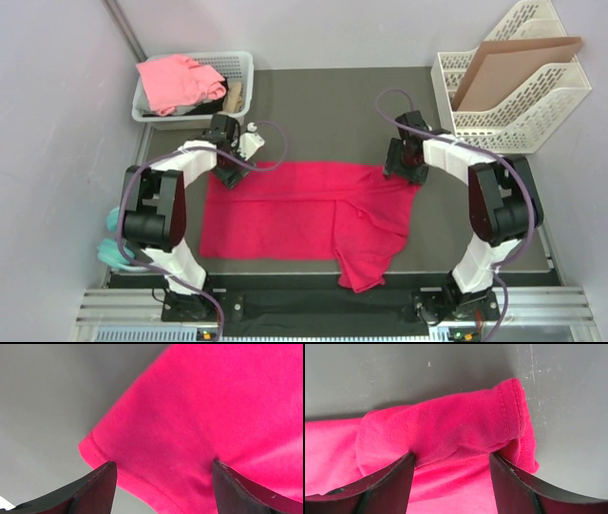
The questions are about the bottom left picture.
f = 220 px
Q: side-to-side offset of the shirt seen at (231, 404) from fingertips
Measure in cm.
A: 3.8cm right
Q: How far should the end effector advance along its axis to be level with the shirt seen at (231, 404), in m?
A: 0.012m
